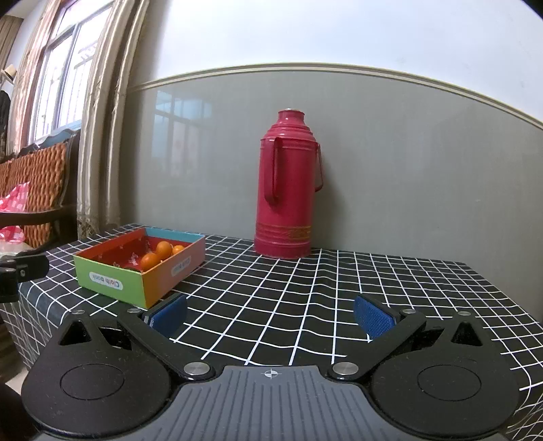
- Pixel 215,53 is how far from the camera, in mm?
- Its depth is about 705mm.
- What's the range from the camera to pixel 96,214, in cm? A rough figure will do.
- Estimated at 76cm.
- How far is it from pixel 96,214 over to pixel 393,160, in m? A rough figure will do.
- My estimate is 0.98m.
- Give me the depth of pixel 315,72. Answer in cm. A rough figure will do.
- The depth is 63cm.
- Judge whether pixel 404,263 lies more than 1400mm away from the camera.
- nope
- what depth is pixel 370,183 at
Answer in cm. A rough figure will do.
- Somewhere near 66cm.
